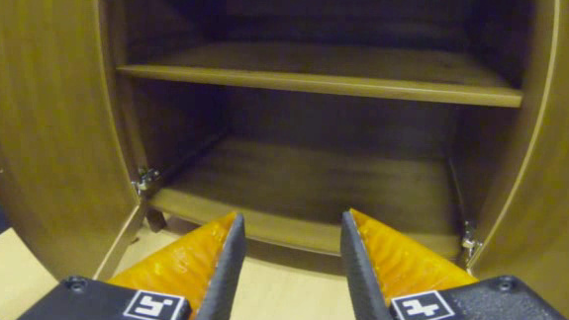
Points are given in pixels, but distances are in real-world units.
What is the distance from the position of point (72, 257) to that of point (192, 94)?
421 millimetres

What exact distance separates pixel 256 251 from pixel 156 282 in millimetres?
555

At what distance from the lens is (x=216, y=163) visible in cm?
69.1

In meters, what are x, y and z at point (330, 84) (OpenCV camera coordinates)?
(0.047, -0.086, 0.311)

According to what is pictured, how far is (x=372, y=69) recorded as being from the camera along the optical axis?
1.173 ft

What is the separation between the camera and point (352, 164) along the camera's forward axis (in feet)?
2.289

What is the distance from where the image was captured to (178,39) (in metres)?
0.499

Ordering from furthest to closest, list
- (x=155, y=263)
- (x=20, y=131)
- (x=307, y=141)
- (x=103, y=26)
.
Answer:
(x=307, y=141)
(x=103, y=26)
(x=20, y=131)
(x=155, y=263)

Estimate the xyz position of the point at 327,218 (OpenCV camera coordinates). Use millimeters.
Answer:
(74, 121, 554)

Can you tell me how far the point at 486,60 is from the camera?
0.396 metres

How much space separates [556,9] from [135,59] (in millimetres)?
541

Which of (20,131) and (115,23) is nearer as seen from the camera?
(20,131)

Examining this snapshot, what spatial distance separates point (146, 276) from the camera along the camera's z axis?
101 millimetres

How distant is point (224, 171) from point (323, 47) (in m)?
0.353

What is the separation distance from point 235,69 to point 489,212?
39.8 centimetres

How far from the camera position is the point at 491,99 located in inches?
10.34

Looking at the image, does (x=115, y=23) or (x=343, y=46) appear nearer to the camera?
(x=115, y=23)

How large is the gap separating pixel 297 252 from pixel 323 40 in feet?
1.561

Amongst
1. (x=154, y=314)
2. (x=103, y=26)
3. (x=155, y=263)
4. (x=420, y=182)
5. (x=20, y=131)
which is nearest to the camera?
(x=154, y=314)

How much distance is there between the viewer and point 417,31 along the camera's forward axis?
49.8 centimetres

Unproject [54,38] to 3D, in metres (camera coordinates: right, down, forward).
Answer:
(-0.293, -0.152, 0.293)

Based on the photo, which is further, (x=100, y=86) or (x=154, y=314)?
(x=100, y=86)

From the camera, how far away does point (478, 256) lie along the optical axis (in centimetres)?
37.6
